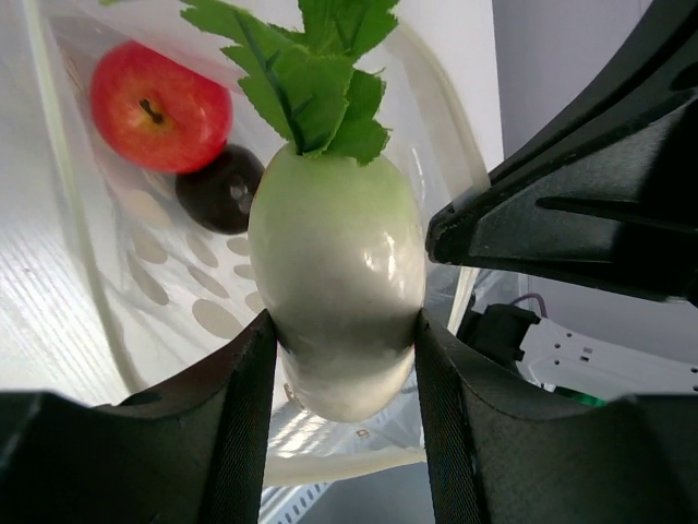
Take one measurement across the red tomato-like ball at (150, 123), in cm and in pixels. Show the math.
True size ≈ 6.5 cm
Opposite edges: (131, 161), (180, 66)
Size in the image = √((180 − 131)² + (161 − 66)²) = 107 px
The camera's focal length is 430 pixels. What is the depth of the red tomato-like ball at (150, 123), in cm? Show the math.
Distance from the camera = focal length × true size ÷ size in the image = 430 × 6.5 ÷ 107 = 26.1 cm
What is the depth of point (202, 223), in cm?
31.4
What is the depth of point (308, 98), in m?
0.106
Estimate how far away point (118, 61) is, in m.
0.238
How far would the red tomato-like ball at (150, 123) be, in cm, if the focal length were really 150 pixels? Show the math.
Distance from the camera = focal length × true size ÷ size in the image = 150 × 6.5 ÷ 107 = 9.1 cm
